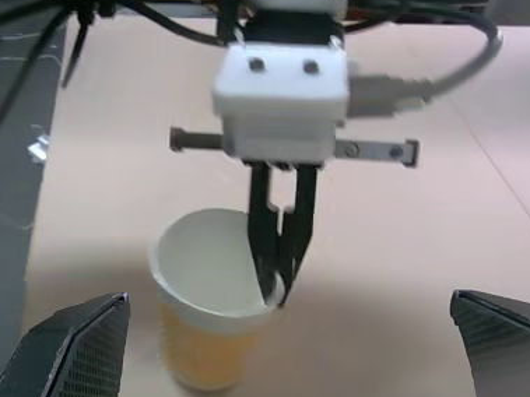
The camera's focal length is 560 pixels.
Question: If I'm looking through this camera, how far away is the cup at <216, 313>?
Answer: ~25.6cm

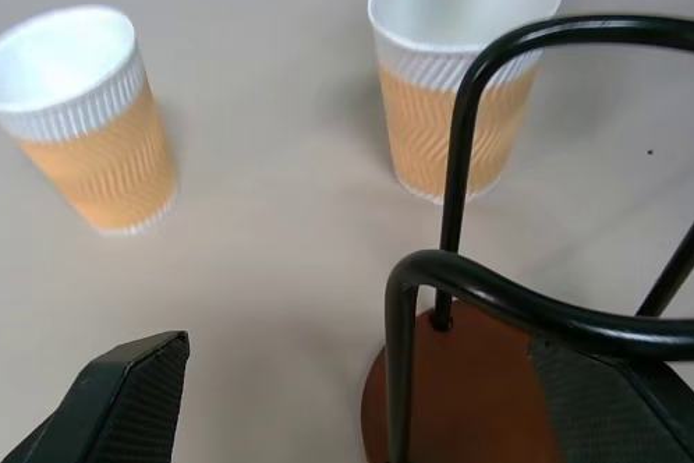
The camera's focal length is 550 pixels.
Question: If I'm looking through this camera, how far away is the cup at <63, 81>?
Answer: ~25.8cm

